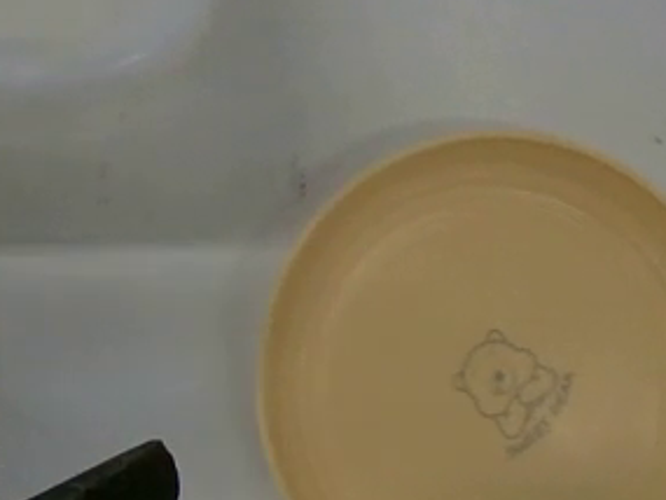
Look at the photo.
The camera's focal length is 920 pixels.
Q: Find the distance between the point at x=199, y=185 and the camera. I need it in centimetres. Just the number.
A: 36.2
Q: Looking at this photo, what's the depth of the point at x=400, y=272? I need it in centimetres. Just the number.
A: 36.5
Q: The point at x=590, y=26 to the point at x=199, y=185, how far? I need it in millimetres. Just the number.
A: 183
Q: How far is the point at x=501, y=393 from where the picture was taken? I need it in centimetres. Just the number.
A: 35.8
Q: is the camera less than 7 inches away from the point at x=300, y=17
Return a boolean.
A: false
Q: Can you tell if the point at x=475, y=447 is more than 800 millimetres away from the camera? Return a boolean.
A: false
